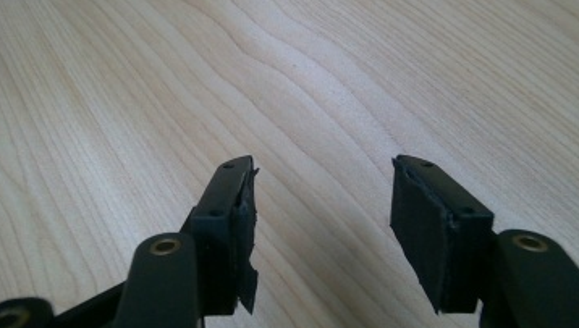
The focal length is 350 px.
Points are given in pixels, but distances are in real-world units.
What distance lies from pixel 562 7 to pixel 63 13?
235 mm

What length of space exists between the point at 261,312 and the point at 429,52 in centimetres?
12.5

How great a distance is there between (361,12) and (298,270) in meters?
0.12

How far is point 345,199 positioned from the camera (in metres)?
0.13

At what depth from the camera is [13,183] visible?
14.5 cm

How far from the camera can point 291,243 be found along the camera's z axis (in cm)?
12.8

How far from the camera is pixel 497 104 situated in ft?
0.46

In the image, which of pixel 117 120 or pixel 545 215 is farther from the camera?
pixel 117 120

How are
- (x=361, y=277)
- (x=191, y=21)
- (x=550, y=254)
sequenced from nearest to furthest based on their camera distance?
1. (x=550, y=254)
2. (x=361, y=277)
3. (x=191, y=21)

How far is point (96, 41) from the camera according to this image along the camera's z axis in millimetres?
167

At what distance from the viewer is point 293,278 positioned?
0.12 metres

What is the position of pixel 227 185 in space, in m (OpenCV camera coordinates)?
(-0.015, 0.005, 0.084)

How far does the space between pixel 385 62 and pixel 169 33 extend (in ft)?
0.33

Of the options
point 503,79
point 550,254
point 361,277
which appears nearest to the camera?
point 550,254

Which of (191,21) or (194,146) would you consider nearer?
(194,146)

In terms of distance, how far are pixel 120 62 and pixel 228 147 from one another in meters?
0.07

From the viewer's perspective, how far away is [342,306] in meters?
0.12

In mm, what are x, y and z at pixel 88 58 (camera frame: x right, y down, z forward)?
(-94, -49, 164)

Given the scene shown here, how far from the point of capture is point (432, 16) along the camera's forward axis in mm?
156

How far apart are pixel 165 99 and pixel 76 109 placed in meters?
0.04

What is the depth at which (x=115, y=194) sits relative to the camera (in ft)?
0.46

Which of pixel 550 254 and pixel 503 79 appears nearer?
pixel 550 254

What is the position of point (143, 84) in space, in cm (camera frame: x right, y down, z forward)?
(-6.5, -3.5, 15.6)
